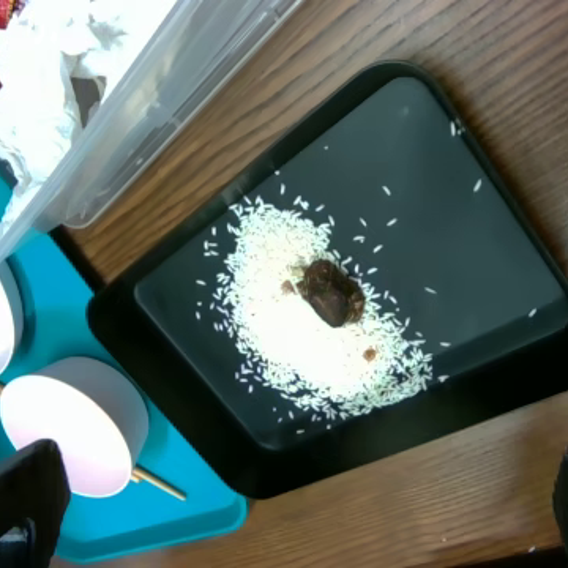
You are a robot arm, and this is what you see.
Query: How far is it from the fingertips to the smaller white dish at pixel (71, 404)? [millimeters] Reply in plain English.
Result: The distance from the fingertips to the smaller white dish at pixel (71, 404) is 334 millimeters.
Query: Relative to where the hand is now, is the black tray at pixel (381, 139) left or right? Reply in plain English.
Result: From the hand's current position, the black tray at pixel (381, 139) is to the right.
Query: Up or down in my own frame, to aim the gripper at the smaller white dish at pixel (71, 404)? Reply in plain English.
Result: For pointing at the smaller white dish at pixel (71, 404), the required vertical shift in the gripper's own frame is down.
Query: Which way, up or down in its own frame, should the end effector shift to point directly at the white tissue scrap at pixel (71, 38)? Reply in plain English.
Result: In gripper coordinates, pointing straight at the white tissue scrap at pixel (71, 38) requires the gripper to move up.
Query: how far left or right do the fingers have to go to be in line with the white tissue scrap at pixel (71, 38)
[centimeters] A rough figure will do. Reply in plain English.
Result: In the left-right direction, the white tissue scrap at pixel (71, 38) is displaced from the claw by 12 centimeters to the left.
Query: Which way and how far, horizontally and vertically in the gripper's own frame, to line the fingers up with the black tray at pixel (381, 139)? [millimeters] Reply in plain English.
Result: The sideways and vertical offset from the gripper's axis to the black tray at pixel (381, 139) is 37 millimeters to the right and 27 millimeters up.
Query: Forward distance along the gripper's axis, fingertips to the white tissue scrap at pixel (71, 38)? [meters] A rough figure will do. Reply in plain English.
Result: The axial distance from the jaws to the white tissue scrap at pixel (71, 38) is 0.21 meters.
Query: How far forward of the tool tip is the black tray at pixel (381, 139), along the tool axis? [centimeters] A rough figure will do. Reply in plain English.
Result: The forward distance from the fingertips along the approach axis to the black tray at pixel (381, 139) is 21 centimeters.
